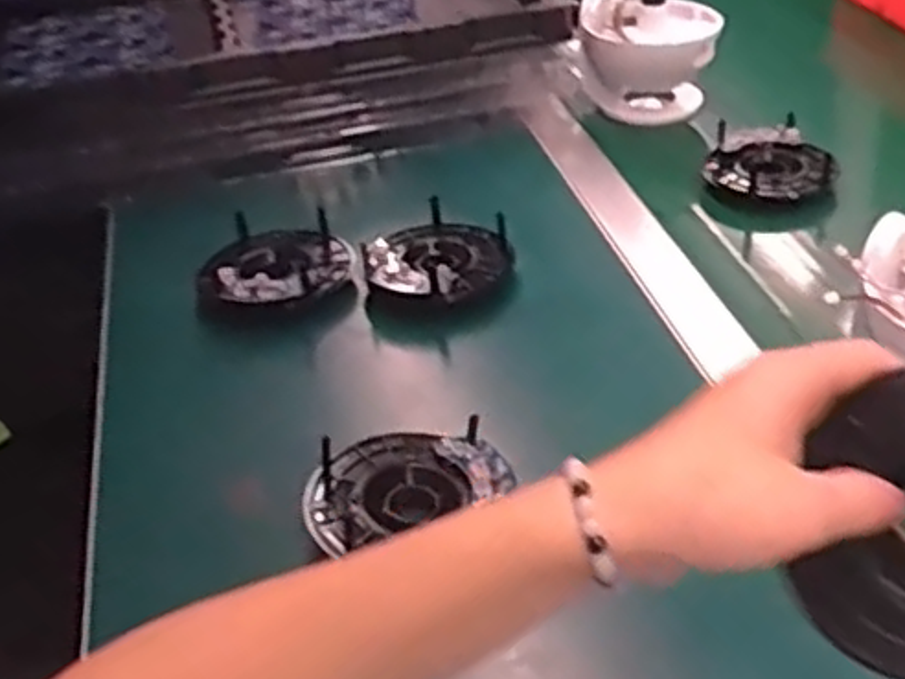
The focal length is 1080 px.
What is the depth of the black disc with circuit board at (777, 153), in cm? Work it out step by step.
Edge pixels: (703, 164), (836, 164)
True size ≈ 10.3 cm
Size in pixels = 836 − 703 = 133 px
Depth = focal length × true size / size in pixels = 1080 × 10.3 / 133 = 83.6 cm
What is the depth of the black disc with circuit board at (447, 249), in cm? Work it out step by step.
Edge pixels: (361, 251), (513, 252)
True size ≈ 10.4 cm
Size in pixels = √((513 − 361)² + (252 − 251)²) = 152 px
Depth = focal length × true size / size in pixels = 1080 × 10.4 / 152 = 73.9 cm
